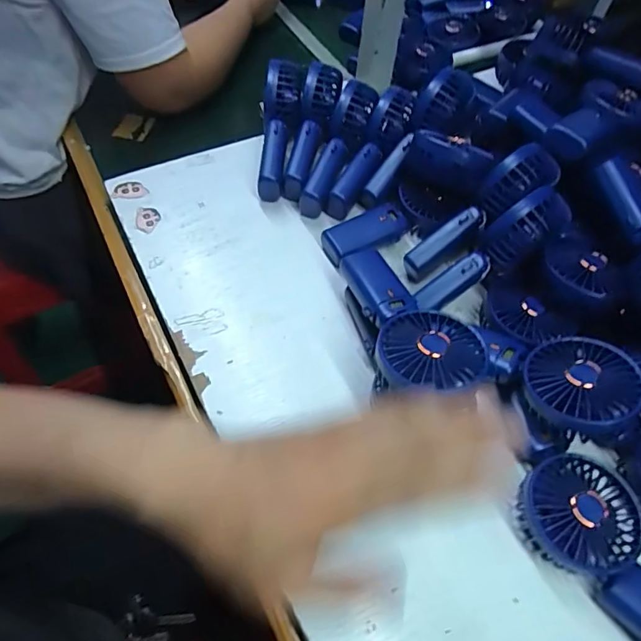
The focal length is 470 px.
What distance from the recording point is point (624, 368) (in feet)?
1.235

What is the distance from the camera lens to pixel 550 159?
47.8cm

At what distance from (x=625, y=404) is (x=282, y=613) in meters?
0.309

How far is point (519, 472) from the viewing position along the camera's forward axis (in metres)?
0.413

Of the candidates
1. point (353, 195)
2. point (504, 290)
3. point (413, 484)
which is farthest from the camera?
point (353, 195)

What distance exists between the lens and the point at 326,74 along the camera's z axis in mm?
576

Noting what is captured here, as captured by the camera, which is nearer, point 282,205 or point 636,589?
point 636,589

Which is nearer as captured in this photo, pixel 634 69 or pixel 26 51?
pixel 634 69

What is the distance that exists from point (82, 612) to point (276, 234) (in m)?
0.420

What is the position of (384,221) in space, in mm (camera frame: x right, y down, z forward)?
(71, -109, 522)

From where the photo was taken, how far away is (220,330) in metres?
0.471

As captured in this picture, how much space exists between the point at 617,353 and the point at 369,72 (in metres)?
0.503

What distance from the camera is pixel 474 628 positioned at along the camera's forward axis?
35.4 cm

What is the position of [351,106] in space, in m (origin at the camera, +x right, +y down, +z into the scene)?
(0.036, -0.253, 0.560)

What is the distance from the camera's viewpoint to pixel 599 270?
17.16 inches

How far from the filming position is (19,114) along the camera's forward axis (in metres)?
0.632

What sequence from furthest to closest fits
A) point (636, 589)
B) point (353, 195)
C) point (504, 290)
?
point (353, 195) > point (504, 290) > point (636, 589)

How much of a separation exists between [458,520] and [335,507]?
0.221m

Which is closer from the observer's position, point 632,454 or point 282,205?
point 632,454

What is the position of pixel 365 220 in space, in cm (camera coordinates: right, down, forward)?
(5.0, -11.1, 52.5)

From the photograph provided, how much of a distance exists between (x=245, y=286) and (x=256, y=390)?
119 mm

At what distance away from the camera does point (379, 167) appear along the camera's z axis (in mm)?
551

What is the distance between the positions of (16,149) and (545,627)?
80.8cm
